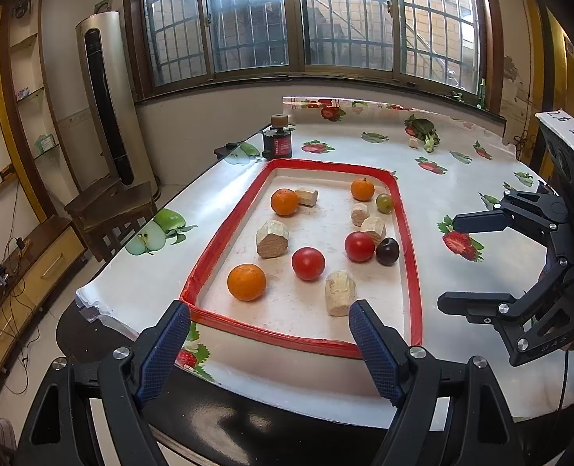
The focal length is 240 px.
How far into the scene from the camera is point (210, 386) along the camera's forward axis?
134mm

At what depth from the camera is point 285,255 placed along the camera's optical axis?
0.26 m

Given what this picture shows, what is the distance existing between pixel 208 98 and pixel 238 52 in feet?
1.43

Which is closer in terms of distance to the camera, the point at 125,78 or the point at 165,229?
the point at 165,229

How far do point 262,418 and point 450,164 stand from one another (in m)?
0.61

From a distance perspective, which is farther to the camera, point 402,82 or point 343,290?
point 402,82

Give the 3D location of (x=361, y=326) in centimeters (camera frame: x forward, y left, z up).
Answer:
(10.1, -3.4, -4.2)

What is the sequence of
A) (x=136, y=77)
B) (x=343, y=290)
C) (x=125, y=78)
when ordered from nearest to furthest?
(x=343, y=290)
(x=125, y=78)
(x=136, y=77)

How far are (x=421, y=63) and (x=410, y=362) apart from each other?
177.2 cm

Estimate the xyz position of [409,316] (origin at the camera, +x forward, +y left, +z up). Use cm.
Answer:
(19.2, -11.4, -7.5)

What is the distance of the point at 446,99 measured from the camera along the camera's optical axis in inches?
40.57

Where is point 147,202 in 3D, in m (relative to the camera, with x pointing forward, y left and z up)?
(0.955, 0.624, 0.144)

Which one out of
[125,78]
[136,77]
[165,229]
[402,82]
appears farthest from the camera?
[136,77]

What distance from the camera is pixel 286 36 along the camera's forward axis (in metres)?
1.22

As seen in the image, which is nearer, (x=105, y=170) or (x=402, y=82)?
(x=402, y=82)

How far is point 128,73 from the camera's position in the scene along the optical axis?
131.0cm

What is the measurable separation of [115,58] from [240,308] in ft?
6.54

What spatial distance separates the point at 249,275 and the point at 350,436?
152 millimetres

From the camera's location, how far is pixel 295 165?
1.306ft

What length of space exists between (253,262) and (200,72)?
1.91 meters

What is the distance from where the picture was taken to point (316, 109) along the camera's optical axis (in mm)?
672

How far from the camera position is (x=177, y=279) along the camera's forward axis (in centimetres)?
23.7

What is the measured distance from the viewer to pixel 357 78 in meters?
1.18
